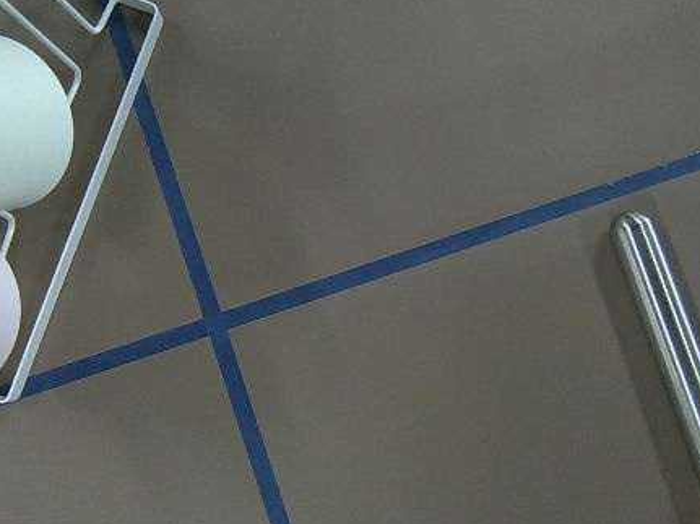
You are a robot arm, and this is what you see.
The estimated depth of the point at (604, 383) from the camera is 16.4 inches.
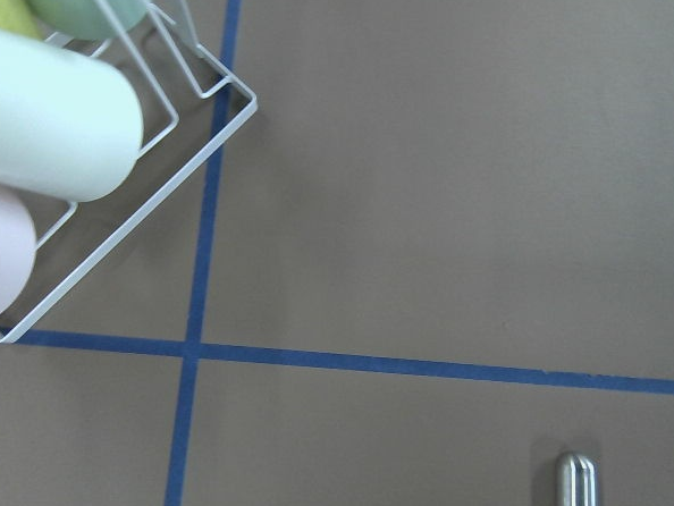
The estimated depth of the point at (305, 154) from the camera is 14.7 inches.
